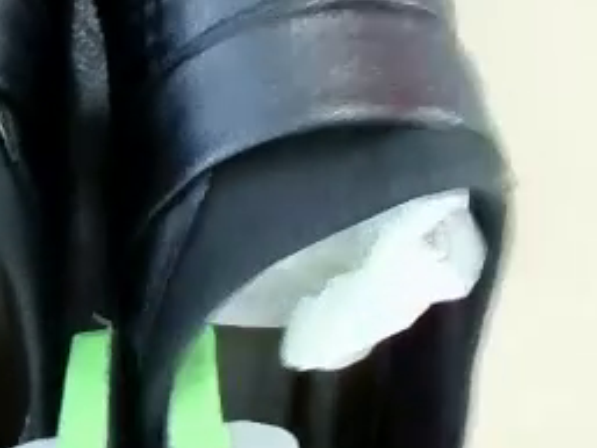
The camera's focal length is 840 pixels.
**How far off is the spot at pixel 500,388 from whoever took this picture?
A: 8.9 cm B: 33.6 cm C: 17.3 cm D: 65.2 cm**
B

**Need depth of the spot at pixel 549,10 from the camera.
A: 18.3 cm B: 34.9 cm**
B

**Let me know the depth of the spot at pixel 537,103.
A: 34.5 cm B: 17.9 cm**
A

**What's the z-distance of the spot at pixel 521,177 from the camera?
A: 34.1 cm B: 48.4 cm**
A

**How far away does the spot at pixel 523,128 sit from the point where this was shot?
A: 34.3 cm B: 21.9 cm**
A

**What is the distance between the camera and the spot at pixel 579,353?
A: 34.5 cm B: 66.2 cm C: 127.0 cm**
A

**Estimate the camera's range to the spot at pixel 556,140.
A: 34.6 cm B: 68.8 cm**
A

